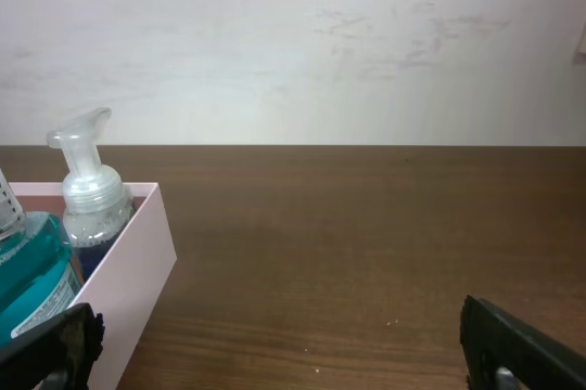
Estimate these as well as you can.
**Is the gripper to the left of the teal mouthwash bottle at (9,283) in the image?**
no

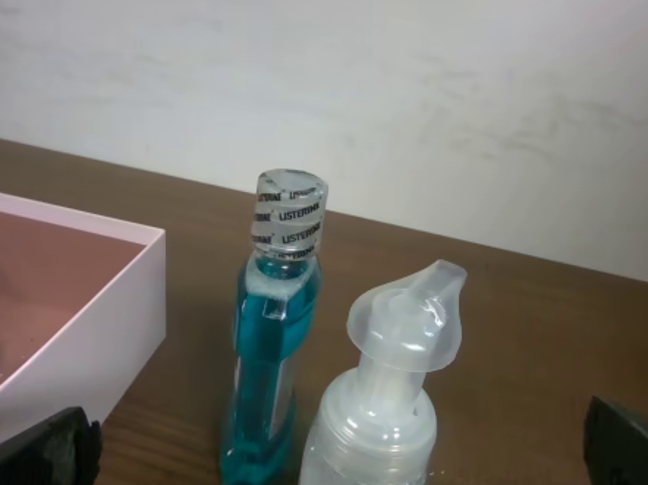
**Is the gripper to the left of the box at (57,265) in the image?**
no

